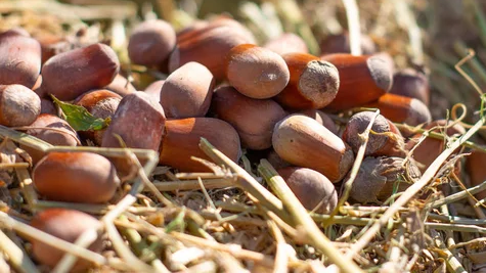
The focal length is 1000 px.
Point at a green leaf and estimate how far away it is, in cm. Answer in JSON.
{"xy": [81, 117], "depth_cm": 27.1}
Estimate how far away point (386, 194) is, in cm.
27.5
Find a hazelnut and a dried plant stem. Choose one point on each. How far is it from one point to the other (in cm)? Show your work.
Hazelnut: at (76, 177), depth ≈ 24.7 cm
Dried plant stem: at (418, 184), depth ≈ 26.9 cm
Gap in the image plane ≈ 8.7 cm
Depth gap = 26.9 − 24.7 = 2.2 cm
Straight-line distance = √(gap in the image plane² + depth gap²) = √(8.7² + 2.2²) = 9.0 cm
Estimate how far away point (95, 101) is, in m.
0.28
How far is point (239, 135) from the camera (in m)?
0.28
